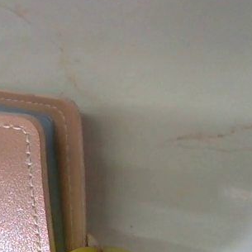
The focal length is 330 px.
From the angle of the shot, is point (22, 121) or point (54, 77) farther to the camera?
point (54, 77)

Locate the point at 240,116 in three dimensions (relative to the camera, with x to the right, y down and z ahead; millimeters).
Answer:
(32, -3, 95)

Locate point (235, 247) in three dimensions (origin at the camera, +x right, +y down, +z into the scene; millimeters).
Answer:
(36, 40, 108)

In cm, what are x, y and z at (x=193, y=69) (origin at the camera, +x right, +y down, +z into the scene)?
(1.9, -1.5, 9.4)

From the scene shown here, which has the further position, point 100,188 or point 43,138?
point 100,188

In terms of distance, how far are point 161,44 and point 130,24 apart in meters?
0.010

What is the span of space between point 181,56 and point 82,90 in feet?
0.103

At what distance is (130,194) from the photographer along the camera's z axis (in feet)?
0.361

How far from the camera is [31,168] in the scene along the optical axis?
85mm

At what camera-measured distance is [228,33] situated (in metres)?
0.089

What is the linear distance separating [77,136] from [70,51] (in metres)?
0.026

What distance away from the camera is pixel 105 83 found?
100 mm

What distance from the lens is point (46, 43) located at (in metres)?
0.100

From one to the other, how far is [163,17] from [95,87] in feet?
0.092

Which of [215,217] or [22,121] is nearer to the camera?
[22,121]

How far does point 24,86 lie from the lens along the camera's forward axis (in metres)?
0.106

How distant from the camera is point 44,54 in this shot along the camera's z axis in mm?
102

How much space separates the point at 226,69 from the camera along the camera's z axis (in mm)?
92

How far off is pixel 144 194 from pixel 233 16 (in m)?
0.059

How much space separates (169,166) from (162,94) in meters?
0.023

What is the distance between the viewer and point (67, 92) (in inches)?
4.08
